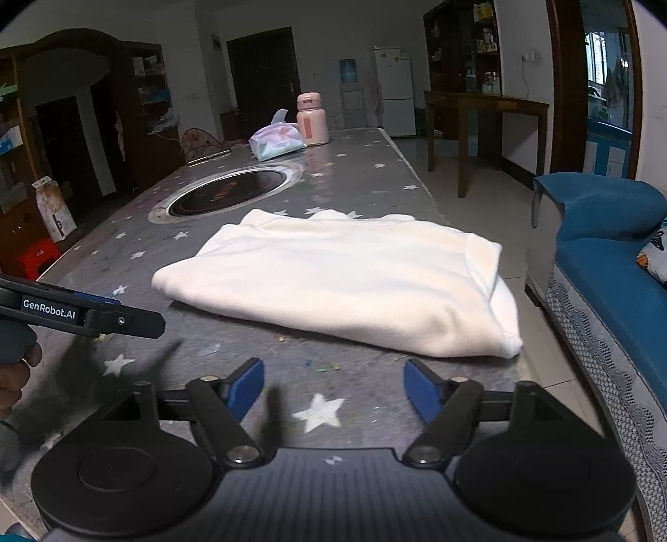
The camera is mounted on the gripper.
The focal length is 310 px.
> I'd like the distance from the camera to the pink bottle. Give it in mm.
~734 mm
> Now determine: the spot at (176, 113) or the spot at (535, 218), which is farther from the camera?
The spot at (176, 113)
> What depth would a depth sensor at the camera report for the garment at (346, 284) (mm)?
~204 mm
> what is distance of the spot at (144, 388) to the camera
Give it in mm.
~79 mm
